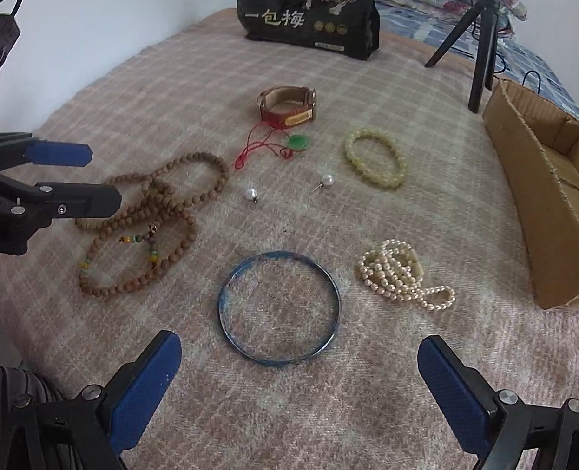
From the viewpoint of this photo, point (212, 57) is 14 inches away.
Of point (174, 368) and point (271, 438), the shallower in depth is point (174, 368).
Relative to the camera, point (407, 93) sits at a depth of 12 inches.
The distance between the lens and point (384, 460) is 4 inches.
